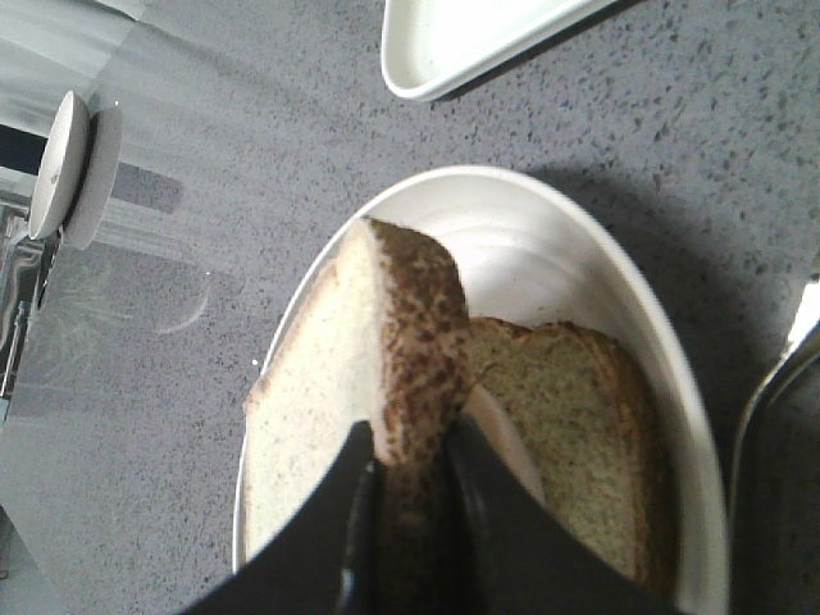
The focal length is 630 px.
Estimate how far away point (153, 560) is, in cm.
34.8
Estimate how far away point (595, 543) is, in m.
0.127
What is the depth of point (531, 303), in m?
0.181
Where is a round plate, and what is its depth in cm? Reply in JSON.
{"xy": [536, 262], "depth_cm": 17.3}
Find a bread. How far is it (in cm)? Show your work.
Location: (577, 397)
Opposite edges: (535, 331), (670, 586)
Apparent size = sqrt((670 - 535)**2 + (586 - 331)**2) = 289 px
Actual size ~ 5.8 cm
Distance = focal length * actual size / apparent size = 630 * 5.8 / 289 = 12.6 cm
